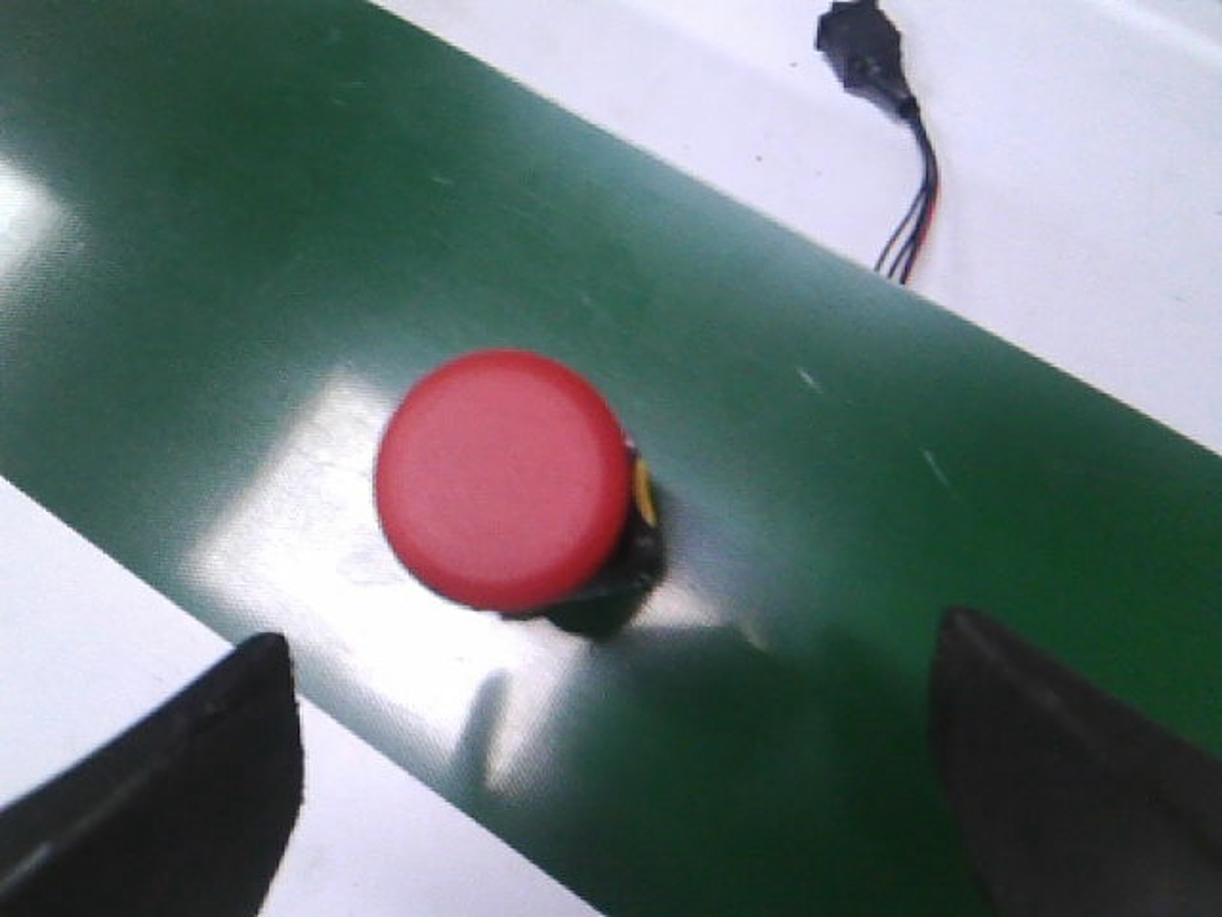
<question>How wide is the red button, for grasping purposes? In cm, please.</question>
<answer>About 3.3 cm, judging by the image.</answer>
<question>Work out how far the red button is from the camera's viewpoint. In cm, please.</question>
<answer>About 12.0 cm from the camera.</answer>
